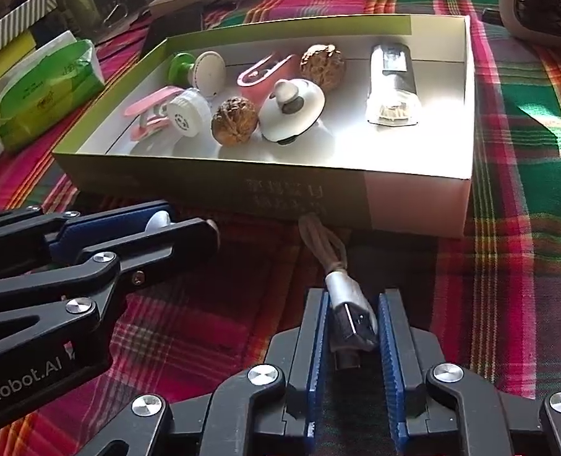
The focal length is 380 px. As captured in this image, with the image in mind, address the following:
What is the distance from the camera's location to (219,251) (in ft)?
0.58

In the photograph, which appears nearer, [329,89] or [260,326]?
[260,326]

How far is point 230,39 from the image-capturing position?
0.27 meters

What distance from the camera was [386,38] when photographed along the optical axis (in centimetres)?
22.3

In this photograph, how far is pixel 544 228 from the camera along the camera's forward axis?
13.2 cm

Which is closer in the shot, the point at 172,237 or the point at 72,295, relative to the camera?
the point at 72,295

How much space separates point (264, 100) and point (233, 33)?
7.8 cm

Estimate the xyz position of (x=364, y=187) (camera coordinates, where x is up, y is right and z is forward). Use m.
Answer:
(0.015, 0.031, 0.138)

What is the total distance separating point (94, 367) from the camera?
86 millimetres

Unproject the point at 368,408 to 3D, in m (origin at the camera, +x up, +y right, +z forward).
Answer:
(-0.061, 0.027, 0.116)

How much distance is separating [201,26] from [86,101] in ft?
0.48

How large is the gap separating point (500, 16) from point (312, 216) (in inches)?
8.98

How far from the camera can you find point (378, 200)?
0.14m

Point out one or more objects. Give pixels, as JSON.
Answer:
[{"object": "short charging cable", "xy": [345, 309]}]

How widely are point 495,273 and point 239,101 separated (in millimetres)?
158

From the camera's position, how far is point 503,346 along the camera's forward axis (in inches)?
4.41

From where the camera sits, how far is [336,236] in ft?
0.50

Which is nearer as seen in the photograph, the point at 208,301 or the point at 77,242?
the point at 77,242
